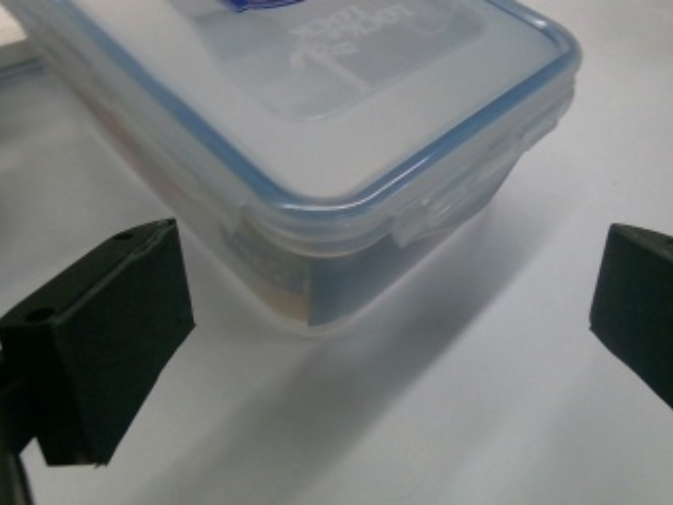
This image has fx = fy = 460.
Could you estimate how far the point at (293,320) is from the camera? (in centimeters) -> approx. 14.8 cm
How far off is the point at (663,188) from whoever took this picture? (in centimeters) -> approx. 20.1 cm
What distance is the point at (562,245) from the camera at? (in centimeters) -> approx. 17.6 cm
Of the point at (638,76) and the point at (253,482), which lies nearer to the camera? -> the point at (253,482)
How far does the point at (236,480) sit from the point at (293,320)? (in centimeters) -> approx. 4.8 cm
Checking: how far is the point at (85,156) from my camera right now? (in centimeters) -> approx. 18.7 cm
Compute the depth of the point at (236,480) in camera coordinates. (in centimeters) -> approx. 12.0 cm
